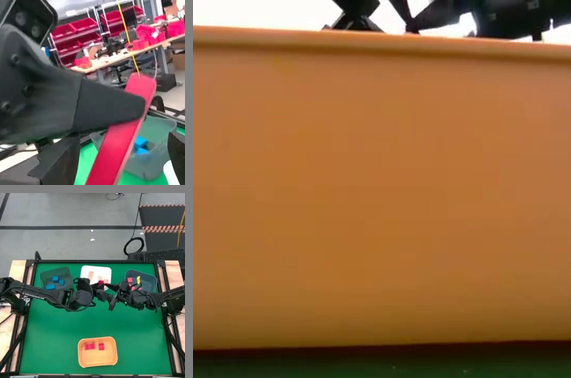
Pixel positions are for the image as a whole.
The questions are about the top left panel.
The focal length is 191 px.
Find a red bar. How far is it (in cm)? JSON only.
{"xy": [118, 146], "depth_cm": 10.5}
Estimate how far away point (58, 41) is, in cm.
411.7
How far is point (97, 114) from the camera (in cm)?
10.0
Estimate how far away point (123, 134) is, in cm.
10.5
